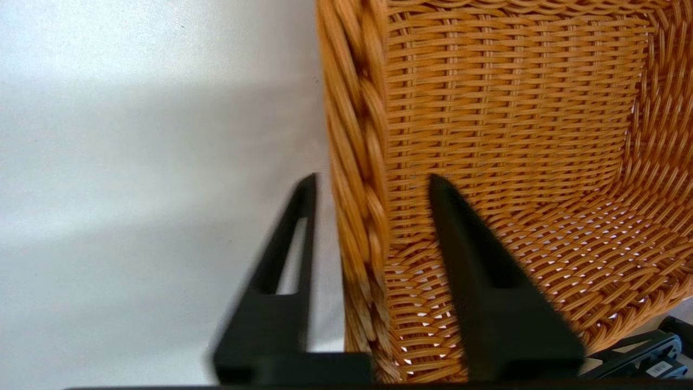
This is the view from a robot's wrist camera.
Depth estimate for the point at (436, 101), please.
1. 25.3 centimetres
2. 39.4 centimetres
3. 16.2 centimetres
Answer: 3.
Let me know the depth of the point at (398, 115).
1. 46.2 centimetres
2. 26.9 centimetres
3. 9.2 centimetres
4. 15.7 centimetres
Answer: 4.
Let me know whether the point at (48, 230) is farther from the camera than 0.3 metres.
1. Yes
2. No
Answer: 2.
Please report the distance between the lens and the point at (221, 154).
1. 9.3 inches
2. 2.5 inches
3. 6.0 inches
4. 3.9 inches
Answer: 3.
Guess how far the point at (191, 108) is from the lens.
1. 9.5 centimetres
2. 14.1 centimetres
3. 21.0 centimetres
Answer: 2.
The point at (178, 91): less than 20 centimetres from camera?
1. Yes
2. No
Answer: 1.
